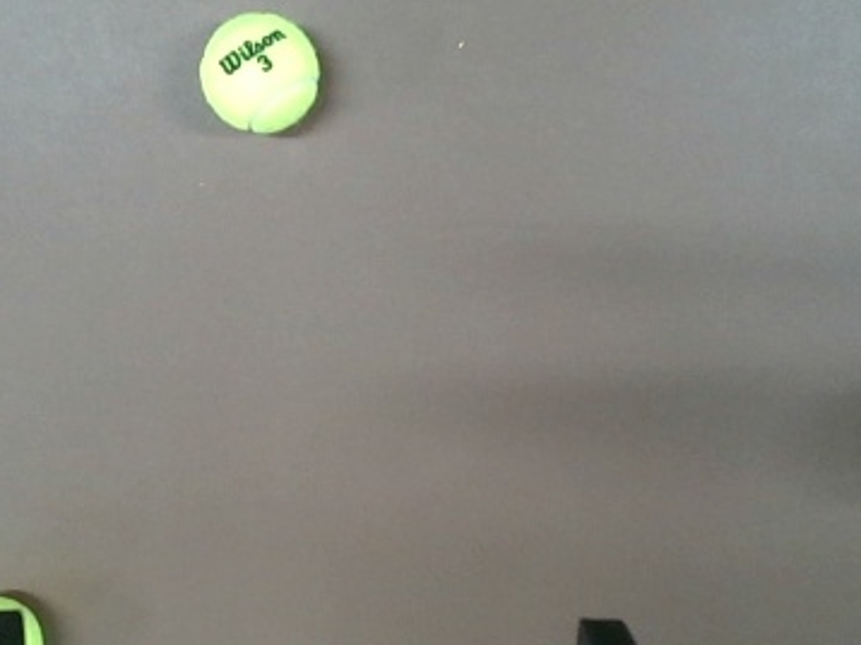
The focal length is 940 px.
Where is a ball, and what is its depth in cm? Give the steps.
Location: (260, 73)
Endpoints: (259, 13), (259, 133)
Apparent span = 133 - 13 = 120 px
Physical span ~ 6.7 cm
Distance = focal length * physical span / apparent span = 940 * 6.7 / 120 = 52.5 cm
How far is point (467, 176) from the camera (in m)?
0.59
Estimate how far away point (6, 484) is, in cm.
63.7
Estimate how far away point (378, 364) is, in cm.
61.7
